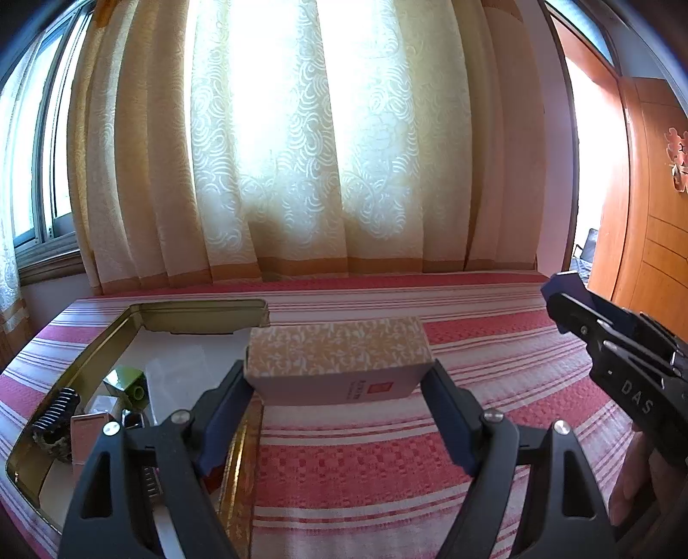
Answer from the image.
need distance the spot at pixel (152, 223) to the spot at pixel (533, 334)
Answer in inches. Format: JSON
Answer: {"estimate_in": 25.7}
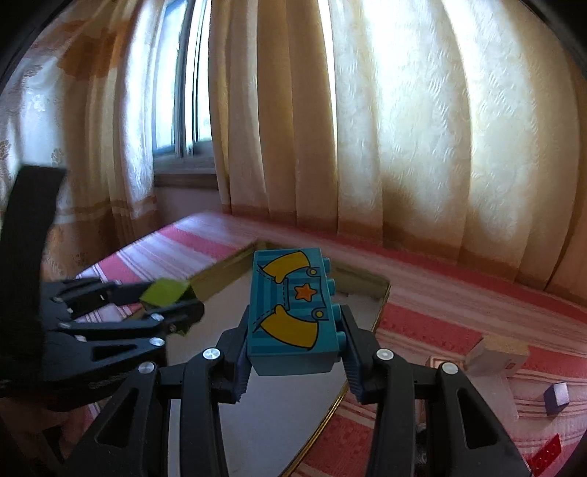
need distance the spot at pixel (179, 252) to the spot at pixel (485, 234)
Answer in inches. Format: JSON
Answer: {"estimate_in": 23.0}
